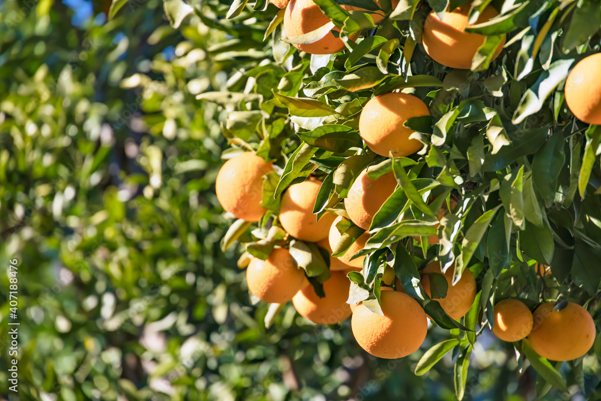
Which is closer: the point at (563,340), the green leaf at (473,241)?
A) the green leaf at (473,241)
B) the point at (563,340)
A
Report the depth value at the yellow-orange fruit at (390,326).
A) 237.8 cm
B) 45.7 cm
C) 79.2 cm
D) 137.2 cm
C
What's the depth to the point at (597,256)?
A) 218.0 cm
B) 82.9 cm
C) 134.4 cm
B
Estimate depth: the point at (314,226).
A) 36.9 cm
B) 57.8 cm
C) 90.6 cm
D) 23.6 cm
C
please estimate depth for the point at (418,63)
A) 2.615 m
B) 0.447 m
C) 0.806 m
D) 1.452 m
C
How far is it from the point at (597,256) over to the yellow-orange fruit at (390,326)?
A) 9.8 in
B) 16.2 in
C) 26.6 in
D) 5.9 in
A
